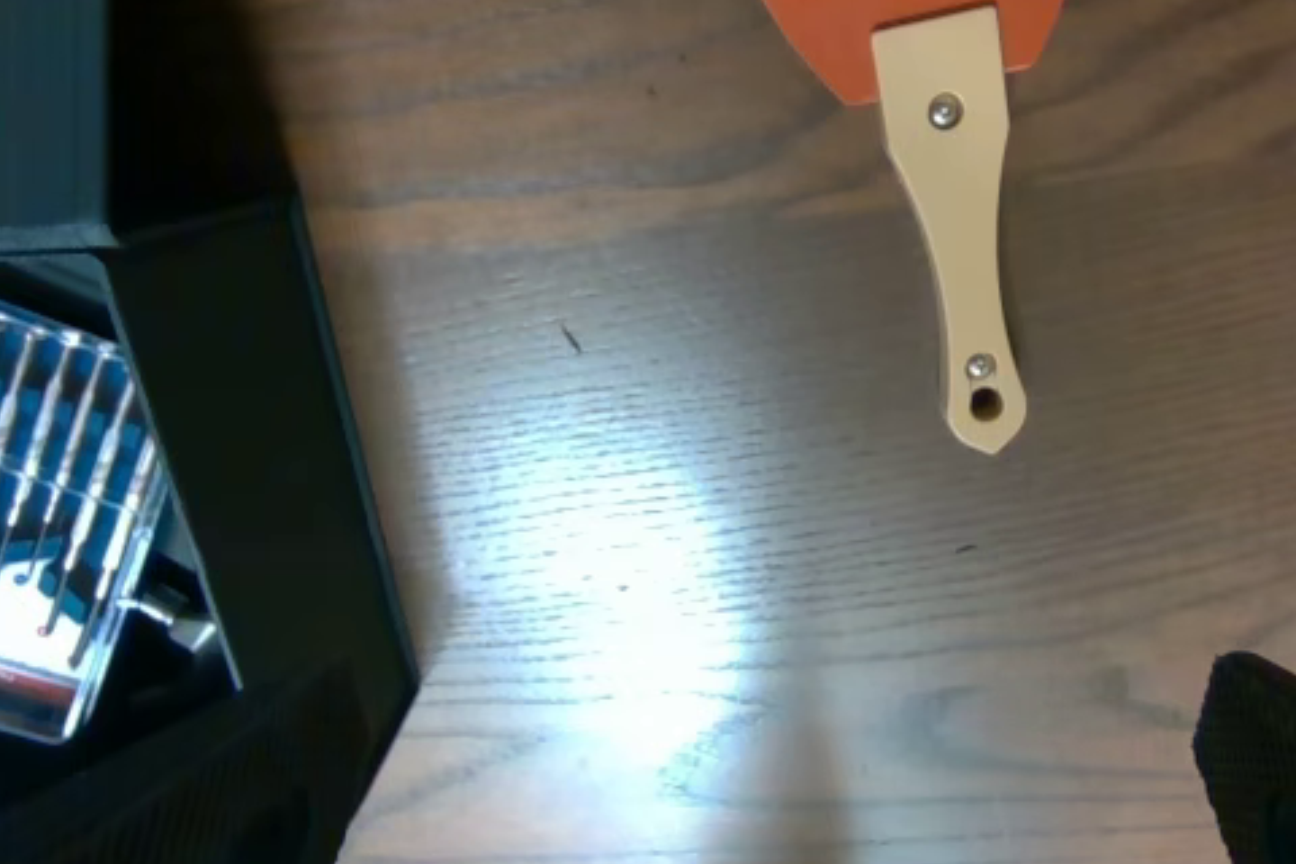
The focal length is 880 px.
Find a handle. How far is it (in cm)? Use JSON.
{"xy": [935, 55], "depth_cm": 23.2}
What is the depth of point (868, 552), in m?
0.305
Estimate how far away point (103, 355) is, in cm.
26.1
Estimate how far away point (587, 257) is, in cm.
26.7
